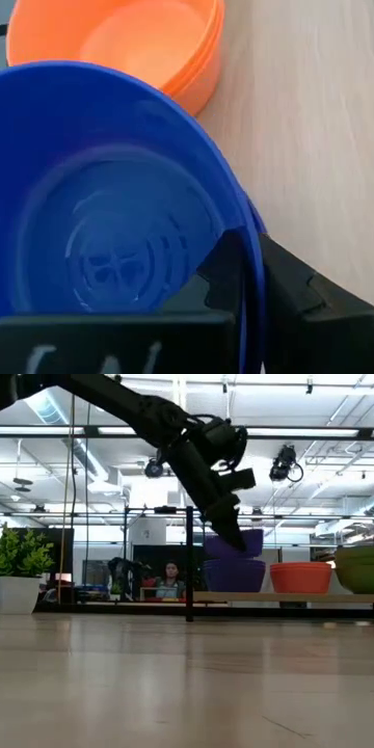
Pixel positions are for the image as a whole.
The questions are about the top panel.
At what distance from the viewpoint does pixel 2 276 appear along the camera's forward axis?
0.14m

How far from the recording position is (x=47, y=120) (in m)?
0.13

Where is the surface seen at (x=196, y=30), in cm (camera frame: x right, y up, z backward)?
(0.6, 10.1, -21.9)

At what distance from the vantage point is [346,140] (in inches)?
6.95

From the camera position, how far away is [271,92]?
0.20 meters

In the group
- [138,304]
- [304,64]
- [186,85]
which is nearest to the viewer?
[138,304]

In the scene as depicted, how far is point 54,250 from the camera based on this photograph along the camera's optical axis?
143mm

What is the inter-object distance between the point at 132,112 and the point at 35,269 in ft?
0.26

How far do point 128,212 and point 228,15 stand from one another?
0.517ft

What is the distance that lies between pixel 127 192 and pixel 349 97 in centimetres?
13.4

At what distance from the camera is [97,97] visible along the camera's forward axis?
0.386 ft

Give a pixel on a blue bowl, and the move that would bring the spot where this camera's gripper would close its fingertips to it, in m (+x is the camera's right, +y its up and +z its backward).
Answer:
[78, 228], offset (-0.064, 0.003, -0.033)

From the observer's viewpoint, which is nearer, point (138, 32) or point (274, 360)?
point (274, 360)

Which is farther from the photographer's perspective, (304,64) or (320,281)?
(304,64)

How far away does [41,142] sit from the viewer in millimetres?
134

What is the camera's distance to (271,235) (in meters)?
0.18

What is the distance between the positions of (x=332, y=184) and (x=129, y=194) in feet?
0.35

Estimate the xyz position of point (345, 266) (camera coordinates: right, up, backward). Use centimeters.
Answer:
(7.9, -4.0, -16.0)
